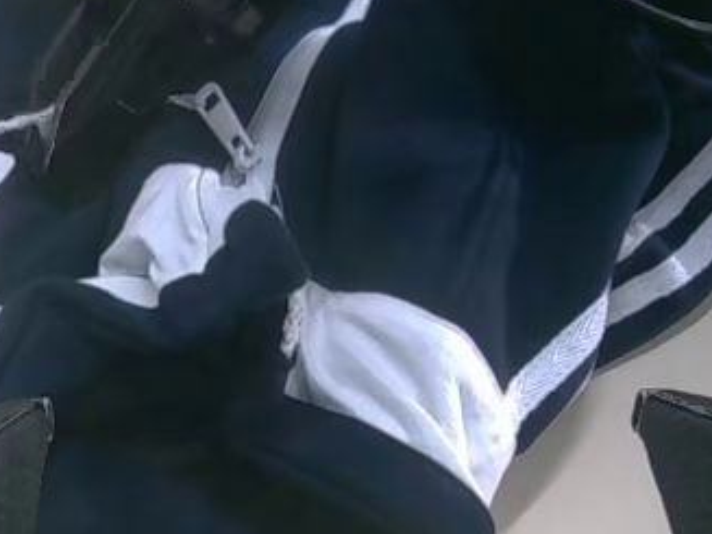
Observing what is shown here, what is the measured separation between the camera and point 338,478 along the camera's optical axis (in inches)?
8.05

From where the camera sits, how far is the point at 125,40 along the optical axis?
0.856 feet

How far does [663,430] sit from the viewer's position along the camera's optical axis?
0.101 m

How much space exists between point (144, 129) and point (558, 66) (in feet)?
0.449

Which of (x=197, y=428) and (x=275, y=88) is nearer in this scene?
(x=197, y=428)

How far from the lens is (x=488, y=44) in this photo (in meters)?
0.299

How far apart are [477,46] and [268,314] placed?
135mm

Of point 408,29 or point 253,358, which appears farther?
point 408,29

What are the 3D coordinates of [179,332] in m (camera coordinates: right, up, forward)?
(-0.043, -0.016, 0.205)

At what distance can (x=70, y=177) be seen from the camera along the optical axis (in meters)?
0.284

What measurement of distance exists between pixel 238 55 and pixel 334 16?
4.6cm

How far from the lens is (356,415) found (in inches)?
8.74

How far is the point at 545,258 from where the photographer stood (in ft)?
0.889

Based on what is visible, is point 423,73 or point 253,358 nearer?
point 253,358

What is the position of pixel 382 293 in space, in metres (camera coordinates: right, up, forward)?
(0.007, -0.008, 0.248)

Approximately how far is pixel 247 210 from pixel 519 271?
0.089m

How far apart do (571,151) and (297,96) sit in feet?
0.299

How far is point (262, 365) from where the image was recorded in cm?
21.5

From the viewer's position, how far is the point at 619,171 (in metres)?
0.288

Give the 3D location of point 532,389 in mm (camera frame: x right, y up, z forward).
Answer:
(49, -35, 245)

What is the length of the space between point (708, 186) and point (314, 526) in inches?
7.20
